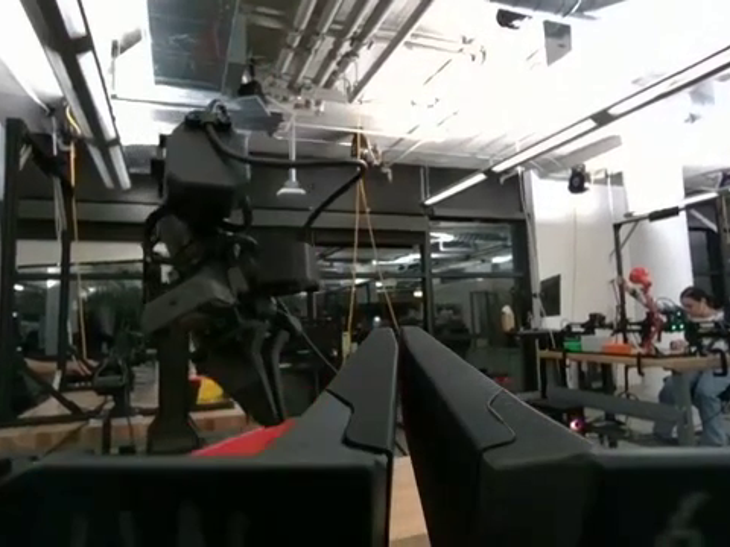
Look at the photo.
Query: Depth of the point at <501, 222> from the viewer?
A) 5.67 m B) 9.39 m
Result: A) 5.67 m
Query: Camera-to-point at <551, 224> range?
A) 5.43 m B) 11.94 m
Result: A) 5.43 m
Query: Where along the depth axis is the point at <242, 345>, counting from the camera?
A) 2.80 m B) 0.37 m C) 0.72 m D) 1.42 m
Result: B) 0.37 m
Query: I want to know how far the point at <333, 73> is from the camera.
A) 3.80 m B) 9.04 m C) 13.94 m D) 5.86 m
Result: A) 3.80 m
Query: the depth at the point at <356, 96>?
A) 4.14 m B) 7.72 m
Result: A) 4.14 m
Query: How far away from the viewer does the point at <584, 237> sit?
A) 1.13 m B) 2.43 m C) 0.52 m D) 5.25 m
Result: D) 5.25 m
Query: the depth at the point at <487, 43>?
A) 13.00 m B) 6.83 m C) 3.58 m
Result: C) 3.58 m
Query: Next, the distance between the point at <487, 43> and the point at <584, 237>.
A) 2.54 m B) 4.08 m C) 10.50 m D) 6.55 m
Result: A) 2.54 m
